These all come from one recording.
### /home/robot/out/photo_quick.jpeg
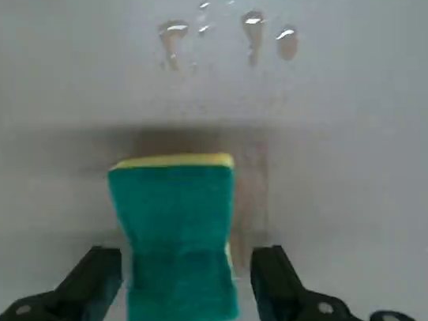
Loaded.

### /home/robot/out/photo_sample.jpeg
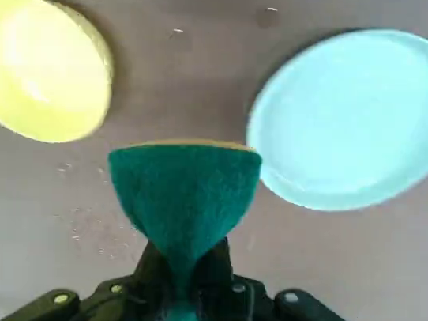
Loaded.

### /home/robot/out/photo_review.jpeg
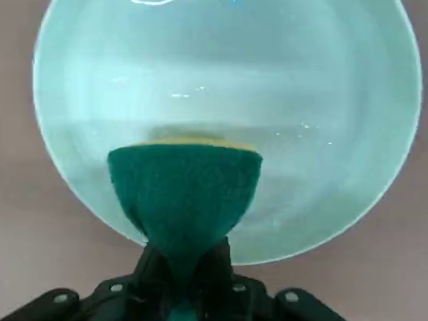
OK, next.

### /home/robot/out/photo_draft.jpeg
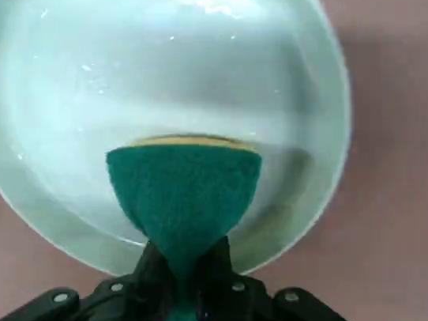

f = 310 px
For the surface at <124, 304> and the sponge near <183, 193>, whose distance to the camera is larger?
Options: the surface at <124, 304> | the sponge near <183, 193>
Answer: the sponge near <183, 193>
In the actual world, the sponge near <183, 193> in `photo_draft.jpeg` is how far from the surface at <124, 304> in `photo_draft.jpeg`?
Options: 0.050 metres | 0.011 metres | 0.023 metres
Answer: 0.050 metres
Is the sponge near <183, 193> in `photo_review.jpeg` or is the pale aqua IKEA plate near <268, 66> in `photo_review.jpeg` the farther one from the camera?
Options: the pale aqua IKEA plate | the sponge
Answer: the pale aqua IKEA plate
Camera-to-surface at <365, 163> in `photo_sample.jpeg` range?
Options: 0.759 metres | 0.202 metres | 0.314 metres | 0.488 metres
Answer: 0.314 metres
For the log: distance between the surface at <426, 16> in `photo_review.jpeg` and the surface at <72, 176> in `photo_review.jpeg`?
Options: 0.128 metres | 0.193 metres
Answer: 0.193 metres
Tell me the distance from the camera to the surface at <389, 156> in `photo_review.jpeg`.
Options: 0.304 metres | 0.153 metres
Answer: 0.153 metres
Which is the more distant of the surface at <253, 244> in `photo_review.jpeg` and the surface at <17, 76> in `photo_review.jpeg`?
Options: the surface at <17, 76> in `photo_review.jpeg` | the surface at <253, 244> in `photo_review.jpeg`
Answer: the surface at <253, 244> in `photo_review.jpeg`
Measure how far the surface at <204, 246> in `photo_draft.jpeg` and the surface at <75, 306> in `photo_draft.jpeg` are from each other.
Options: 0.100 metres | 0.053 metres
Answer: 0.053 metres
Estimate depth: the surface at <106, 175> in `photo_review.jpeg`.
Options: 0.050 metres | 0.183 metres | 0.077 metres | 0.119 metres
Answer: 0.183 metres
